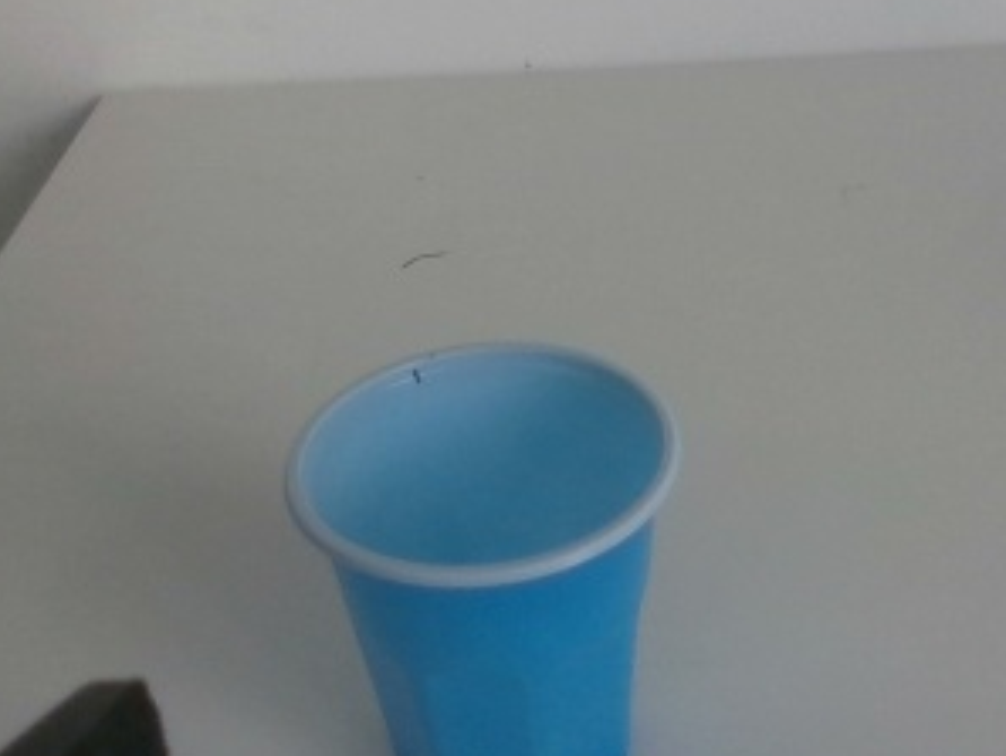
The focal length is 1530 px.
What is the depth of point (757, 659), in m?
0.348
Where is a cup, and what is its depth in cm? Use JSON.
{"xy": [486, 466], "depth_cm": 33.2}
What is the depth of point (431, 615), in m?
0.273
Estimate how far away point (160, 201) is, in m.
0.562
